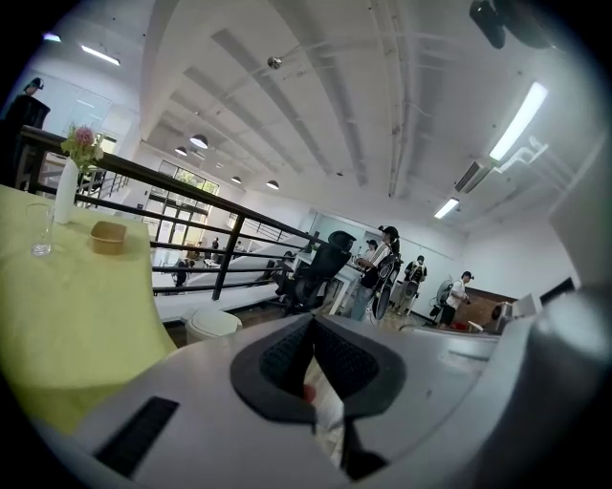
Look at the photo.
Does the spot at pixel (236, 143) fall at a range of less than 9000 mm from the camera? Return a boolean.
true

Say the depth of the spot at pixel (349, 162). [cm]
427.7 cm

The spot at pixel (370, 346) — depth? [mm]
60 mm

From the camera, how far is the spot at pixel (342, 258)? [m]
1.377 m

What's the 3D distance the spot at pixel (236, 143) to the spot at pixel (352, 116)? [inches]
170.1 in

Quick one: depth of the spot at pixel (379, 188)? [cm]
480.4 cm

